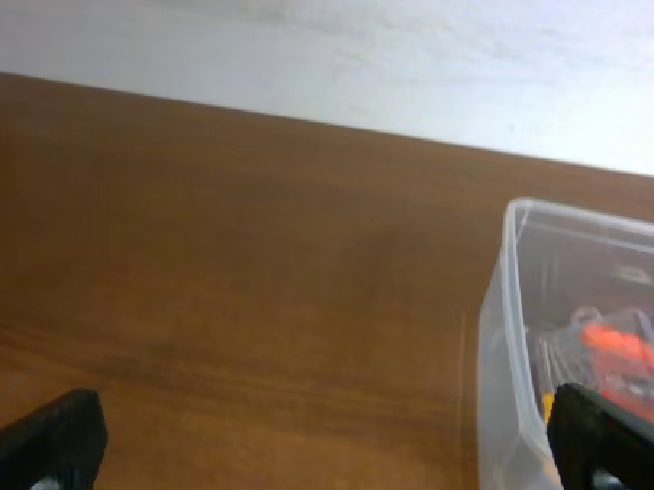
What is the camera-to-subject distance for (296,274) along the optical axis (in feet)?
1.26

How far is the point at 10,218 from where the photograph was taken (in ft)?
1.33

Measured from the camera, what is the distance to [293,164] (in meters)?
0.53

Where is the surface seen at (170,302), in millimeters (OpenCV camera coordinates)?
(-116, 42, 349)

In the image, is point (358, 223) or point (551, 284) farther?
point (358, 223)

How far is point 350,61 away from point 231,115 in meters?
0.17

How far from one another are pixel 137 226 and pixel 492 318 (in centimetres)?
30.2

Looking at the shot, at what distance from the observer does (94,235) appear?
1.312ft

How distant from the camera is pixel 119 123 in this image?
1.838ft

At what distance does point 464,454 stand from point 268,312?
16.3 centimetres

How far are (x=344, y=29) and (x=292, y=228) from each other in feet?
0.87

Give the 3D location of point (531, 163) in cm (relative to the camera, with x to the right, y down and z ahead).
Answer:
(25.6, -10.2, 58.6)

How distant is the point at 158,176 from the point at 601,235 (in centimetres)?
39.7

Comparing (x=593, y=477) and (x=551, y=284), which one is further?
(x=551, y=284)

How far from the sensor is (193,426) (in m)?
0.28

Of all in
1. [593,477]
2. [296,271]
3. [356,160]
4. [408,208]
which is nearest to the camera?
[593,477]

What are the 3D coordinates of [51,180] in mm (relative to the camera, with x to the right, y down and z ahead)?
(-268, -63, 457)

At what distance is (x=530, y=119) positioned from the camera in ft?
1.87

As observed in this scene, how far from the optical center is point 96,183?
0.46 meters

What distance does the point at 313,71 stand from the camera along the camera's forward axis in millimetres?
579

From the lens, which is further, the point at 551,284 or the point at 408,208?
the point at 408,208

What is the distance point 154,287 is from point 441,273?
234mm

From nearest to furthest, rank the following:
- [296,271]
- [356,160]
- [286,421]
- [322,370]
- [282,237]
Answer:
[286,421], [322,370], [296,271], [282,237], [356,160]
